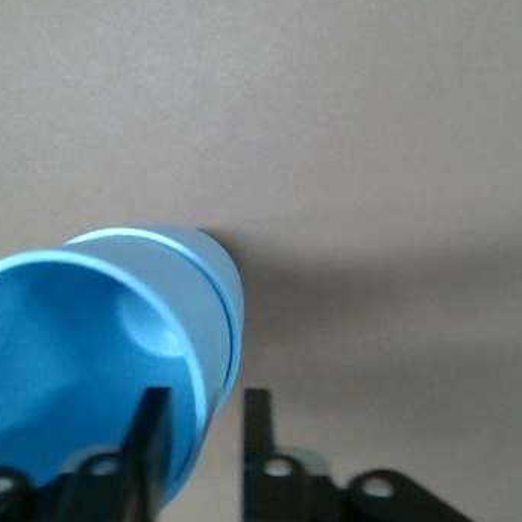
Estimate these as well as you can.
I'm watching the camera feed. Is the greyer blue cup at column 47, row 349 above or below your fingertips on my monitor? Above.
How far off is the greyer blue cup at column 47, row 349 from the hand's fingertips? Approximately 0.072m.
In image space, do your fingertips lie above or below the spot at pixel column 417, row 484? Above.
